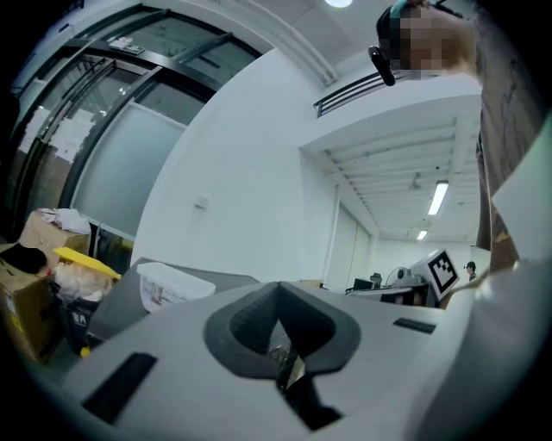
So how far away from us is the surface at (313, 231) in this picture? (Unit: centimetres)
178.5 centimetres from the camera.
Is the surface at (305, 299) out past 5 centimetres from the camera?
Yes
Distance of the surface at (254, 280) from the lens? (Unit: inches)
Looks like 27.0 inches.
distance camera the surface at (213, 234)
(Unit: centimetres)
I'd say 96.6 centimetres.
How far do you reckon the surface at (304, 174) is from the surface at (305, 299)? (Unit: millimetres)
It's about 1761 millimetres.
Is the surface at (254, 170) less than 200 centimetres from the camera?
Yes
